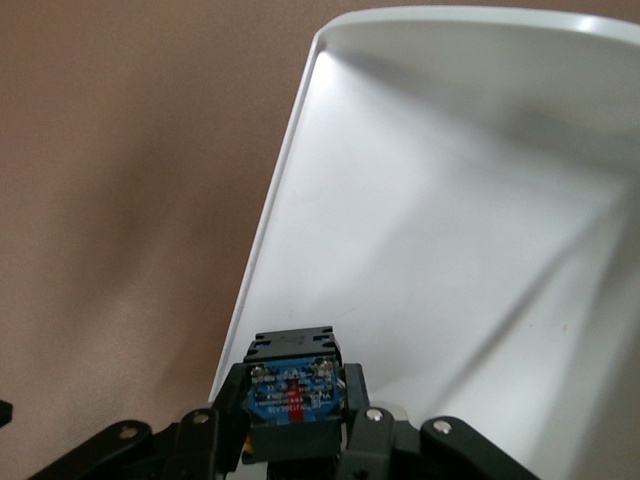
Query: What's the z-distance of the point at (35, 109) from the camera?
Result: It's about 23.3 cm away.
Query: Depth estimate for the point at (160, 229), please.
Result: Somewhere near 24.0 cm.
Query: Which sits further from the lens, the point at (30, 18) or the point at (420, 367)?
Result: That would be the point at (30, 18).
